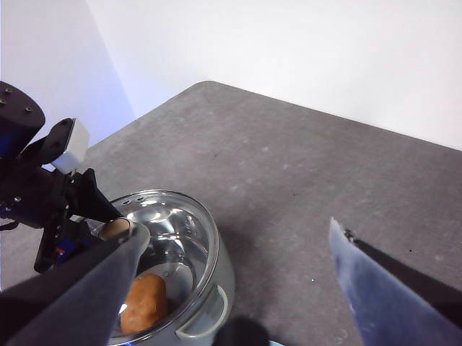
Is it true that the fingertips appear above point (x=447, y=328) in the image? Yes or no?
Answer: Yes.
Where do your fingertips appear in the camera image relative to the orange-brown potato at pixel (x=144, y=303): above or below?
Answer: In the camera image, the fingertips are above the orange-brown potato at pixel (x=144, y=303).
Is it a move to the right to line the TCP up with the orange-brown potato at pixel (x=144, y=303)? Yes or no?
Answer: no
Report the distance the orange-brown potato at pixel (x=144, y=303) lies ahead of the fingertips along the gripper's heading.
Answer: It's 21.6 cm.
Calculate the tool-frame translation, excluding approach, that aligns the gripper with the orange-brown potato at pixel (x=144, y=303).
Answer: Move 11.8 cm left and 23.7 cm down.
